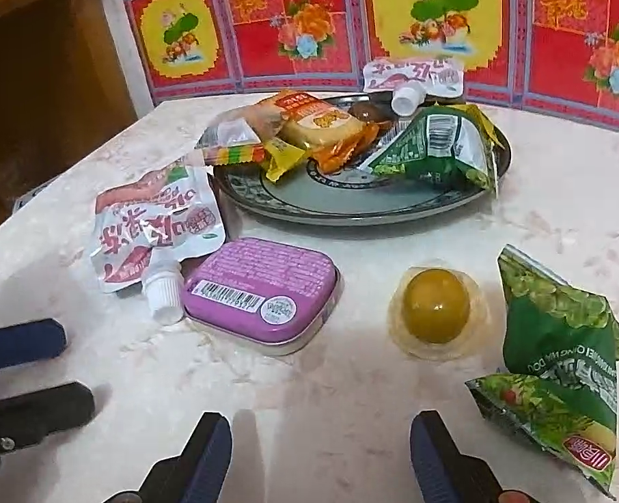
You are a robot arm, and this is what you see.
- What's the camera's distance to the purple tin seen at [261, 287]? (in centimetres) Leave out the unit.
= 15.8
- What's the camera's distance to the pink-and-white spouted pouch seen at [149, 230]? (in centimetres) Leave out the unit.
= 18.8
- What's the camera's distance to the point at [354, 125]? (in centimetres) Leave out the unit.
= 25.1
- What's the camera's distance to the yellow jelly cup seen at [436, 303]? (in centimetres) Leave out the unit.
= 14.1
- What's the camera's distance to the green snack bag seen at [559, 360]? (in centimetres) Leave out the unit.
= 9.8
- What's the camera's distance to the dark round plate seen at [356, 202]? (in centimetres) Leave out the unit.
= 21.8
